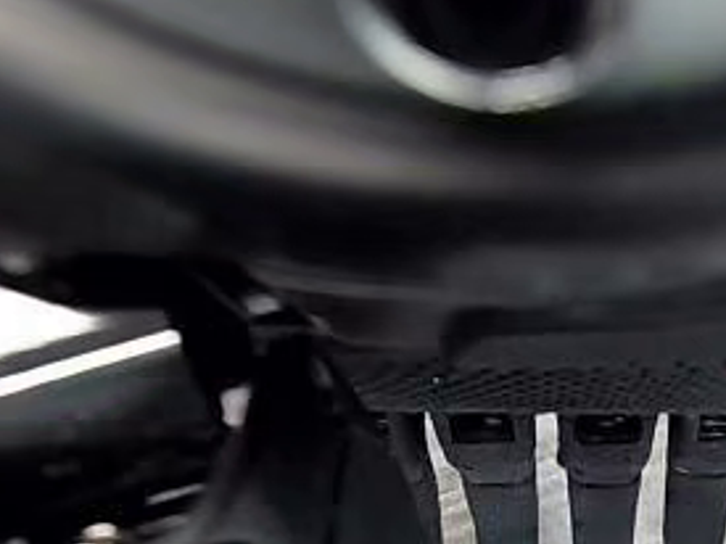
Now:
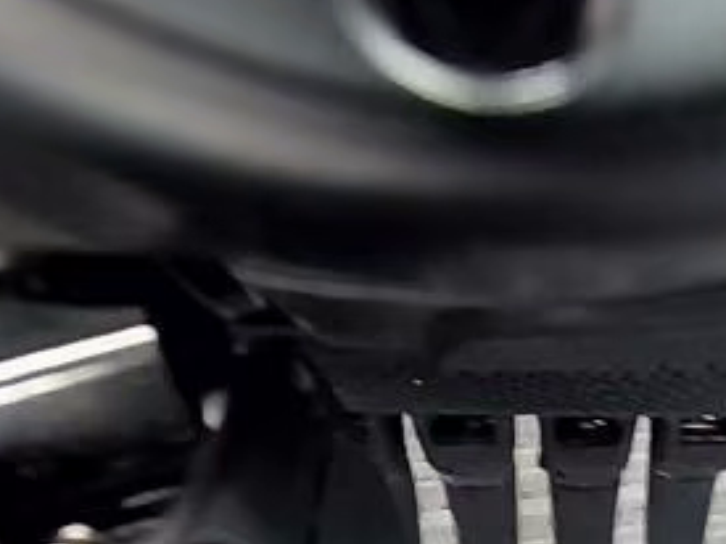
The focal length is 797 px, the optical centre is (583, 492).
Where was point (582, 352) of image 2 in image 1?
on the gripper
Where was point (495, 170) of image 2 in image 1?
on the gripper
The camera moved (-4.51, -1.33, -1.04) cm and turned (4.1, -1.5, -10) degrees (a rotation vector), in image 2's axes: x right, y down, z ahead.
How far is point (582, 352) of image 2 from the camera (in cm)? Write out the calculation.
Match in image 1: it moves with the camera, so can't triangulate
Estimated depth ~ 7.3 cm
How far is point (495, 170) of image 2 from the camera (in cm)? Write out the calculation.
Match in image 1: it moves with the camera, so can't triangulate
Estimated depth ~ 5.0 cm
